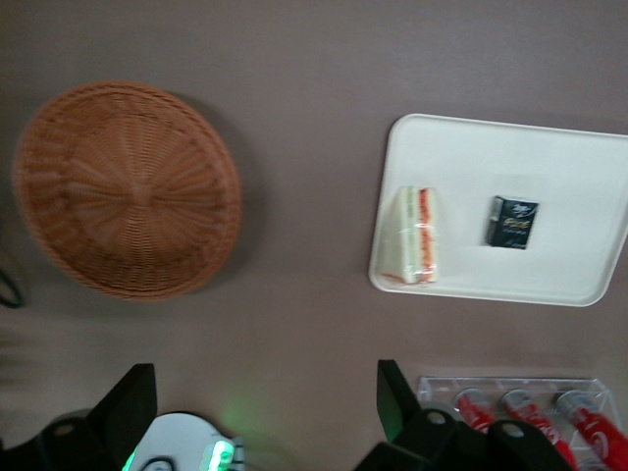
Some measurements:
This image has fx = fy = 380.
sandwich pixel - [416, 235]
